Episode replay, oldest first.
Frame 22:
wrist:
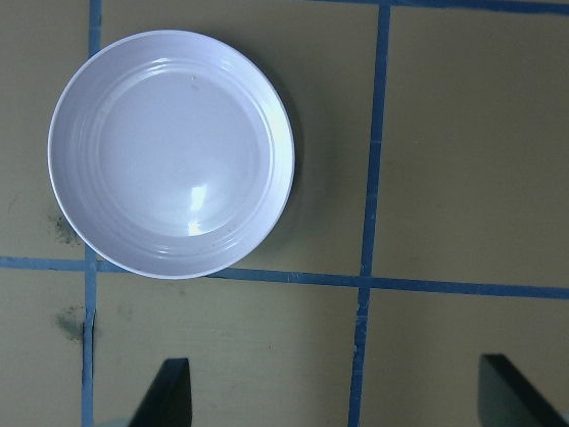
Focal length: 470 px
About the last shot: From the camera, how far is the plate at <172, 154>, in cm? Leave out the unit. 40.6
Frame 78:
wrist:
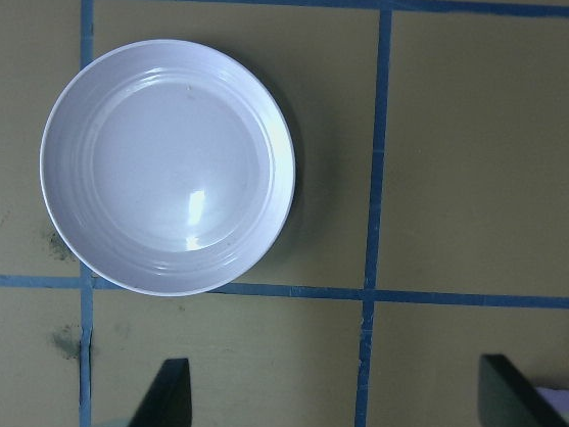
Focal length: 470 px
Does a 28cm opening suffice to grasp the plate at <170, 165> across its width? yes
